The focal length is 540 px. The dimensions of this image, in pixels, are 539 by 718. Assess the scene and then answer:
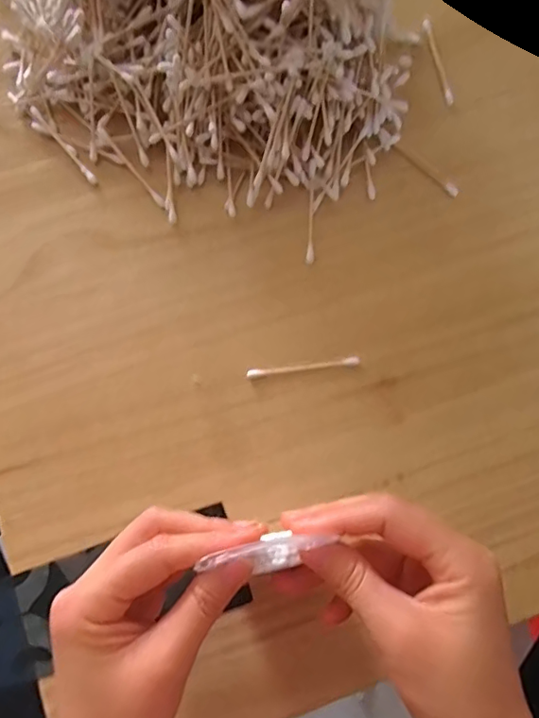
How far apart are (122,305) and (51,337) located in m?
0.050

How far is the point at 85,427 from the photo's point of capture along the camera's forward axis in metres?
0.335

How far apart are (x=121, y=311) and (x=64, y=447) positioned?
0.304 ft

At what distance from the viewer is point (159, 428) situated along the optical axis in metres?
0.336

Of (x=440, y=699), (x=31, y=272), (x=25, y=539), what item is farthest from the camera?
(x=31, y=272)

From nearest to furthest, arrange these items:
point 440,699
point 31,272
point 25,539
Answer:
1. point 440,699
2. point 25,539
3. point 31,272

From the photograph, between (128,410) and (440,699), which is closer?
(440,699)

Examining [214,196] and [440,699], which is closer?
[440,699]

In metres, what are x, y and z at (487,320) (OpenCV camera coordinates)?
(0.141, -0.025, 0.346)

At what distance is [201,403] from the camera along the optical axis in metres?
0.339

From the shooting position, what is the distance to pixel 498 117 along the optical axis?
14.98 inches

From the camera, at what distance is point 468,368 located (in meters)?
0.341

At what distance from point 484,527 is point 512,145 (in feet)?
0.851

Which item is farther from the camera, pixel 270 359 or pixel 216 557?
pixel 270 359

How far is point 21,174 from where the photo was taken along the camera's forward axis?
37.4 cm

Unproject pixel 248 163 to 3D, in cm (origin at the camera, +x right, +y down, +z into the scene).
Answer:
(-1.5, -13.5, 37.0)

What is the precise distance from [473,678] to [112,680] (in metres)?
0.147

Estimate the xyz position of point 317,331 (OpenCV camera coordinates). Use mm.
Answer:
(31, -18, 347)

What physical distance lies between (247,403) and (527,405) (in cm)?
17.6

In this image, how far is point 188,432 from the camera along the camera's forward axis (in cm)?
33.5

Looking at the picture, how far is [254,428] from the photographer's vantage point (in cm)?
33.6

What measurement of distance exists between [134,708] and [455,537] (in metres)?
0.152

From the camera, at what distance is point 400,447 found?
1.087 feet
